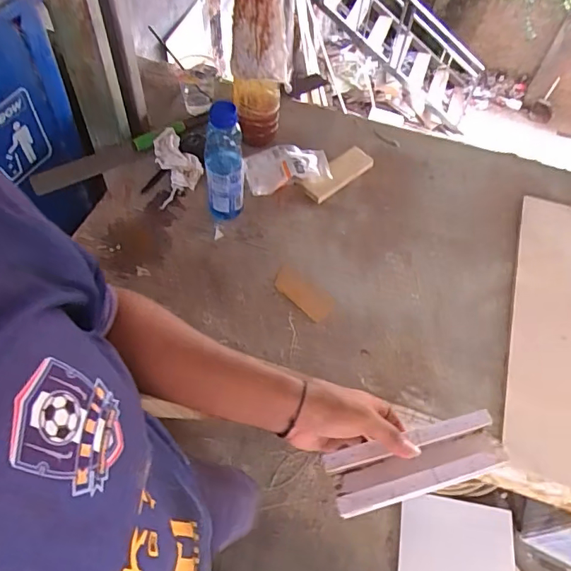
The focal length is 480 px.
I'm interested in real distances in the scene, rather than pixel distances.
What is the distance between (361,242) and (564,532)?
0.925 m

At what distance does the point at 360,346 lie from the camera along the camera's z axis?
0.726 m

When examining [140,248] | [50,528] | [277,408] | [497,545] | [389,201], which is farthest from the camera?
[497,545]

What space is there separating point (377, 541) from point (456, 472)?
96.9 cm

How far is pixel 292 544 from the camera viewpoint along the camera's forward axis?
4.218 ft

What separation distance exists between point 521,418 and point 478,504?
789 millimetres

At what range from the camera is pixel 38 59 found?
115.4cm

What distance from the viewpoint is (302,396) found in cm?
45.7

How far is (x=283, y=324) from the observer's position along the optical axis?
2.413ft

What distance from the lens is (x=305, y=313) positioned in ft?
2.467

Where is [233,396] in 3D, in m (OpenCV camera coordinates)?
(-0.051, 0.108, 0.466)

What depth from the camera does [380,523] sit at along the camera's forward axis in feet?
4.242

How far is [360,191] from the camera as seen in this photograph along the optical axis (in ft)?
2.992

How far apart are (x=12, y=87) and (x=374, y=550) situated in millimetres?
1472

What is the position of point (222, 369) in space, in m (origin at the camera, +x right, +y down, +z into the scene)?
(-0.061, 0.082, 0.463)

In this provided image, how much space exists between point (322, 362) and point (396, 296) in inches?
6.82

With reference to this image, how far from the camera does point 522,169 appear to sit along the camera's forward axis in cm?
94.0

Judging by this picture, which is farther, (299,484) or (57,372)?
(299,484)

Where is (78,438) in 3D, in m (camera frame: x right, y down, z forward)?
(-0.105, 0.077, 0.240)

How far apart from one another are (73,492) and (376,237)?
70.6 centimetres

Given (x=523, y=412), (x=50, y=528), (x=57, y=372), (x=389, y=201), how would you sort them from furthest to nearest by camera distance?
(x=389, y=201) > (x=523, y=412) > (x=57, y=372) > (x=50, y=528)

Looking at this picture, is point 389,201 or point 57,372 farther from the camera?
point 389,201

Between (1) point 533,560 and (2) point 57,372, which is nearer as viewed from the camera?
(2) point 57,372
